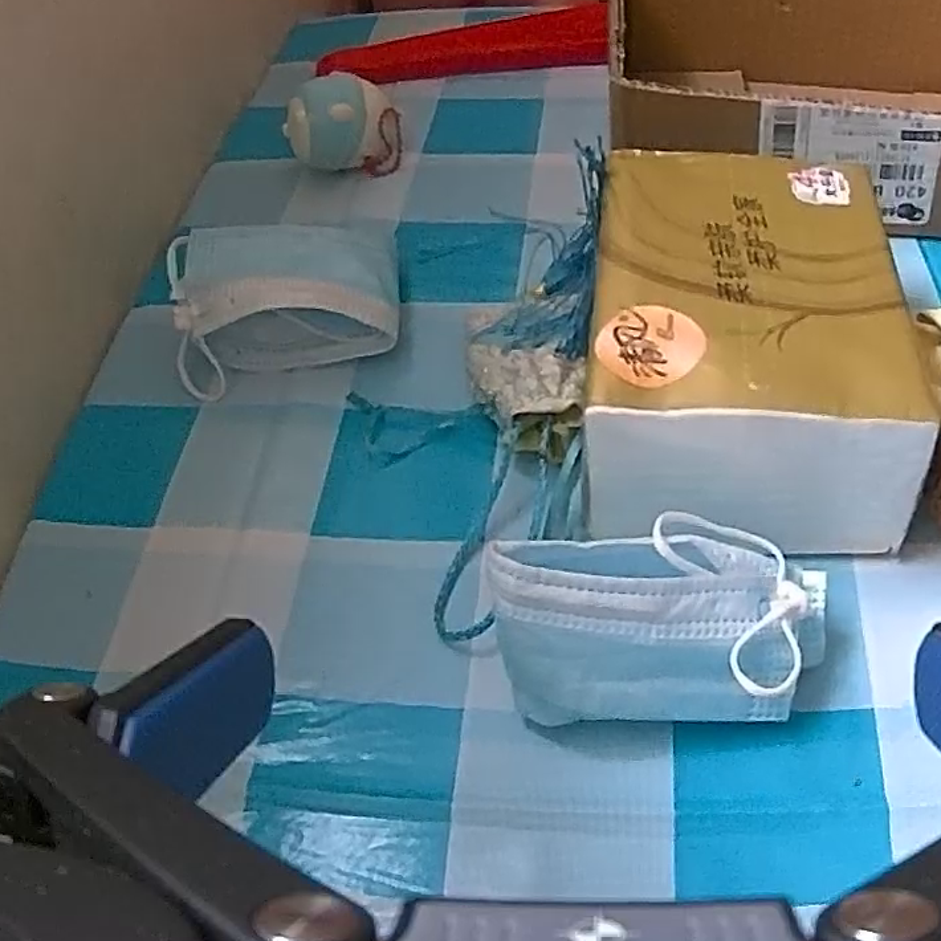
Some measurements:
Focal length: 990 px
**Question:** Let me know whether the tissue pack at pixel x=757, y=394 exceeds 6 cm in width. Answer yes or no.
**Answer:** Yes

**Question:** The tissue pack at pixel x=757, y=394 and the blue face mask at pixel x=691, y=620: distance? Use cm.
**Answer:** 6.2 cm

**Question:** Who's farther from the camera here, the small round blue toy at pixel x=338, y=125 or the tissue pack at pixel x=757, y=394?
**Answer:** The small round blue toy

